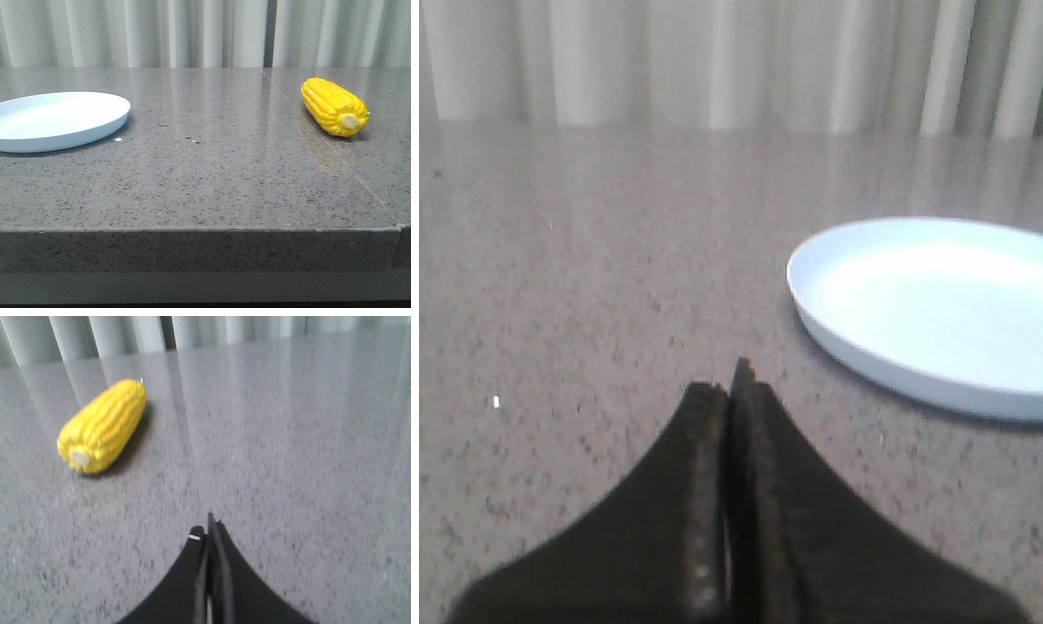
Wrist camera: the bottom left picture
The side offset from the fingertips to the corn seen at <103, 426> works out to 9.2 cm to the left.
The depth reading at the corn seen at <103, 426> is 27.7 cm.
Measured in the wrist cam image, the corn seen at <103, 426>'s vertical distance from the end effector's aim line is 0.3 cm up.
